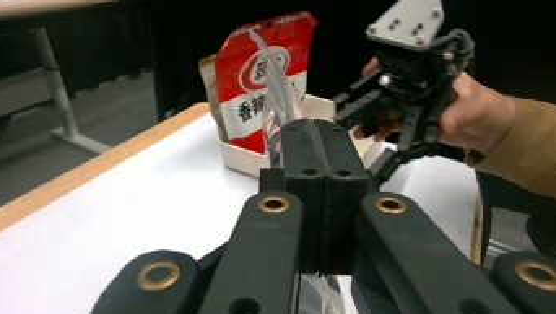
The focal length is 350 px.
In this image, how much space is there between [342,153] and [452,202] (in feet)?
1.533

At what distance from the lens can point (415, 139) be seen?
0.946ft

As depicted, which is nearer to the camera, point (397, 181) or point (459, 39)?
point (459, 39)

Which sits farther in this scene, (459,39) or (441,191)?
(441,191)

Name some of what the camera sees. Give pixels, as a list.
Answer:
- clear film [273,121]

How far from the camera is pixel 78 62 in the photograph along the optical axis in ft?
7.391

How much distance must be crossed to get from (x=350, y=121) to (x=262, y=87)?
0.686 feet

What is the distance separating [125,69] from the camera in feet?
8.370

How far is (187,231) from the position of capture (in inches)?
17.01

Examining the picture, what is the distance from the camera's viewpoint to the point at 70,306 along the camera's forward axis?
1.116 feet

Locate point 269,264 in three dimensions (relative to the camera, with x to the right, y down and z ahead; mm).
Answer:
(-1, 19, 61)

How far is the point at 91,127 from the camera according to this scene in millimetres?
1995

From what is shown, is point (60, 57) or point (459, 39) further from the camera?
point (60, 57)

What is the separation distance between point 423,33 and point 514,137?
0.166 meters

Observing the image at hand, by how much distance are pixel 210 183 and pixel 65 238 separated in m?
0.192

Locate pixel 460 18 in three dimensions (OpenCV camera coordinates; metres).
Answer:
(0.481, -0.363, 0.918)

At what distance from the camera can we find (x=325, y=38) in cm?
115.8

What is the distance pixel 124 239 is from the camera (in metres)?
0.419
